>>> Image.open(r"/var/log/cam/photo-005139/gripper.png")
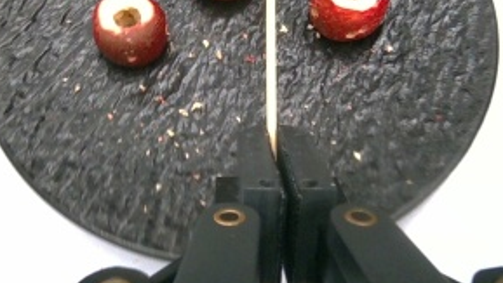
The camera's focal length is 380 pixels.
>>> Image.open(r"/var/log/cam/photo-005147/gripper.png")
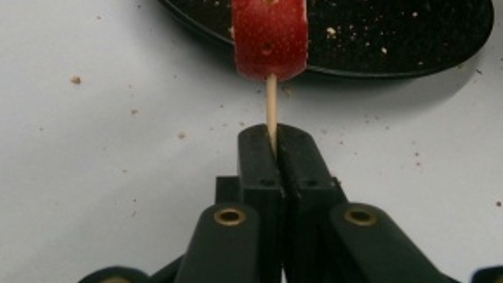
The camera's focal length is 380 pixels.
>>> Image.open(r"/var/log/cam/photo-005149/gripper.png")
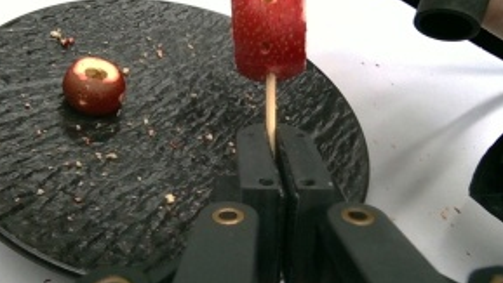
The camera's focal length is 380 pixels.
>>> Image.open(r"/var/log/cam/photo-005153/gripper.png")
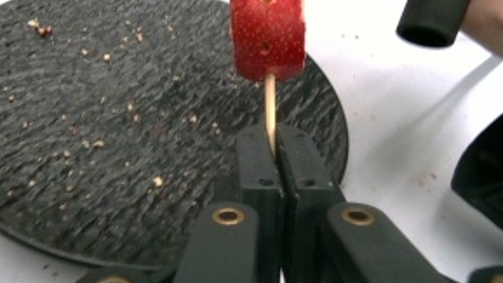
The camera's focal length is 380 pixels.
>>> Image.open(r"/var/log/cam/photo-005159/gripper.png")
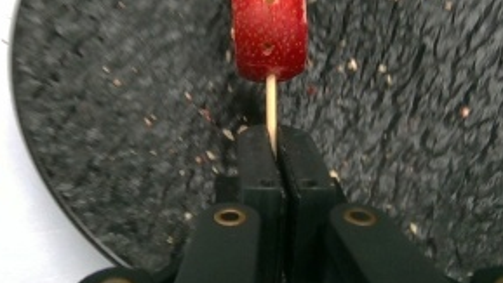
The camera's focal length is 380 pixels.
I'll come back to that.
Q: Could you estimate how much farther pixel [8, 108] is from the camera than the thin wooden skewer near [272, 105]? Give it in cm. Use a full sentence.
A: The distance from the camera to pixel [8, 108] exceeds that to the thin wooden skewer near [272, 105] by 3.4 centimeters.
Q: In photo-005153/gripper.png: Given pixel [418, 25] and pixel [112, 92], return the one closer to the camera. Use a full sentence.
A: Of pixel [418, 25] and pixel [112, 92], the one in front from the camera's view is pixel [418, 25].
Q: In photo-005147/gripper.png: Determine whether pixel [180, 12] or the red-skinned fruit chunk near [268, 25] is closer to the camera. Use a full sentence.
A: Between pixel [180, 12] and the red-skinned fruit chunk near [268, 25], the lens is nearest to the red-skinned fruit chunk near [268, 25].
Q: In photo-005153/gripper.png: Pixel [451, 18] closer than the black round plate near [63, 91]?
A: yes
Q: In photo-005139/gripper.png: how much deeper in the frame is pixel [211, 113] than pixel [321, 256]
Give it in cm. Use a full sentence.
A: The depth of pixel [211, 113] exceeds that of pixel [321, 256] by 7.1 centimeters.
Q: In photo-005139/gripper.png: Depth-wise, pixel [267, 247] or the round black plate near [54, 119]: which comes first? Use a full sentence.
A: In the comparison between pixel [267, 247] and the round black plate near [54, 119], the closer to the camera is pixel [267, 247].
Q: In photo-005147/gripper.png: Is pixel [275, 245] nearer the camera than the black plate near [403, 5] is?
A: yes
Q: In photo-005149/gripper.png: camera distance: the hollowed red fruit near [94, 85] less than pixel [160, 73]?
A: yes
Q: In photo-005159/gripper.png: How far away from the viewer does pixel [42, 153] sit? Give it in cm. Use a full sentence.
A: Along the camera's viewing axis, pixel [42, 153] is 11.2 centimeters out.
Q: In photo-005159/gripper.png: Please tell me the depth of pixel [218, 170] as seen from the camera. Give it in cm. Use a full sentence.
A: Pixel [218, 170] sits 12.7 centimeters from the camera.
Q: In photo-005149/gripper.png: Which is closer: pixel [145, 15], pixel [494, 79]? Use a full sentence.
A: Checking pixel [145, 15] against pixel [494, 79], the one with less depth is pixel [145, 15].
